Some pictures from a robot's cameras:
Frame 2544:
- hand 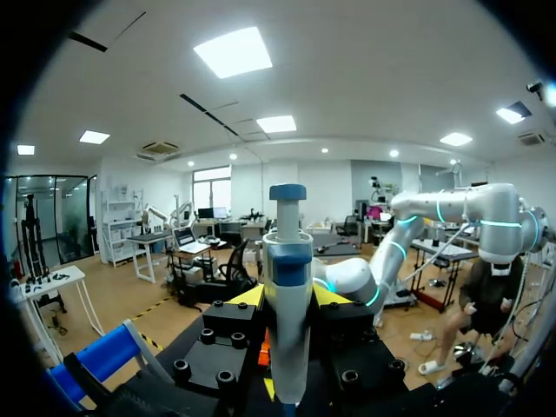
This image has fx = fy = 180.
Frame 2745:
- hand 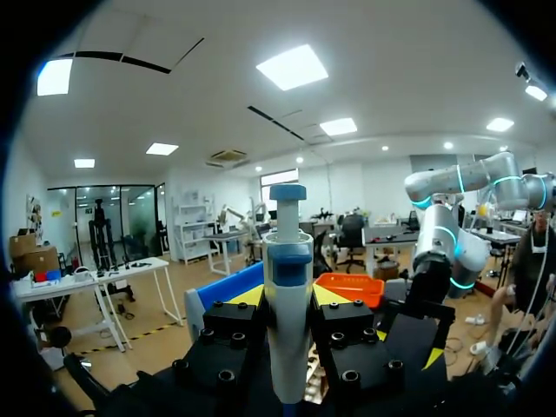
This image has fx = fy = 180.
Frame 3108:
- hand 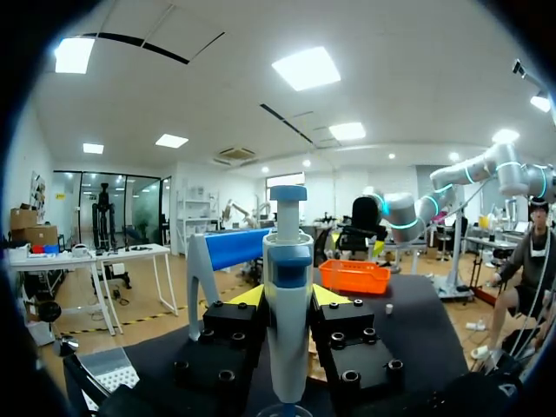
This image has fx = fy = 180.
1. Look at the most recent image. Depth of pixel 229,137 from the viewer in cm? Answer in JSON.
{"result_cm": 332}
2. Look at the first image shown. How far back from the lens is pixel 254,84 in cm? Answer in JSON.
{"result_cm": 171}
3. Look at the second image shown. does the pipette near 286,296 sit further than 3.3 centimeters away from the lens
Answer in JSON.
{"result": true}
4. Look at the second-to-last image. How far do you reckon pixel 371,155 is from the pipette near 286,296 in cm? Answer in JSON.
{"result_cm": 549}
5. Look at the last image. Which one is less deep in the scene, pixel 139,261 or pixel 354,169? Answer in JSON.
{"result": "pixel 139,261"}
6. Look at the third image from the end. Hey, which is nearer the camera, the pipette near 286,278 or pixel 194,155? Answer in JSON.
{"result": "pipette near 286,278"}
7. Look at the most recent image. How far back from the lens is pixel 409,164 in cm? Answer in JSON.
{"result_cm": 442}
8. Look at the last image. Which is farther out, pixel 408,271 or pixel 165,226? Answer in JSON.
{"result": "pixel 165,226"}
